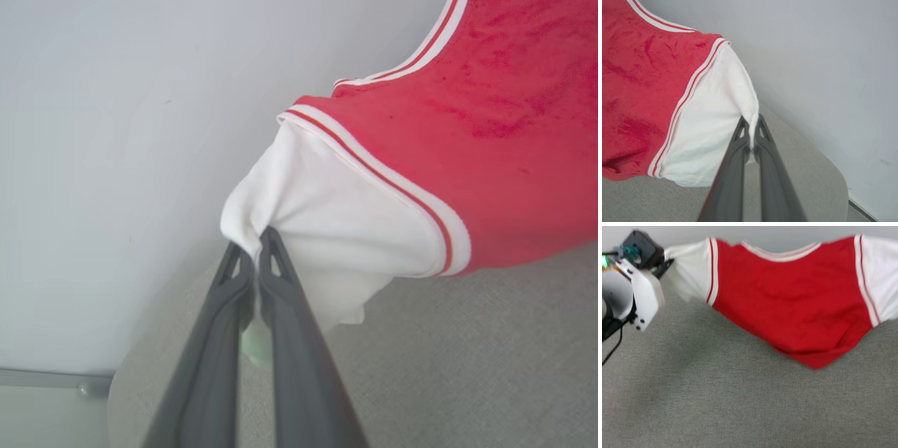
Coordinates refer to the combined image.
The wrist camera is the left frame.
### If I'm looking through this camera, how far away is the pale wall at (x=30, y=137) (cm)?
roughly 33.1 centimetres

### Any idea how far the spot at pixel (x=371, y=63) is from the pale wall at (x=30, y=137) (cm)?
roughly 52.9 centimetres

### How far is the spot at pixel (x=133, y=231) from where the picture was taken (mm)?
roughly 483 millimetres

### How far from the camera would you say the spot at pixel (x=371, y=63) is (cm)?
roughly 53.7 centimetres

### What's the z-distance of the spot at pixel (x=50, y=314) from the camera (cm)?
roughly 49.1 centimetres

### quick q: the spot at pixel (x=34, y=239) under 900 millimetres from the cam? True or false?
true

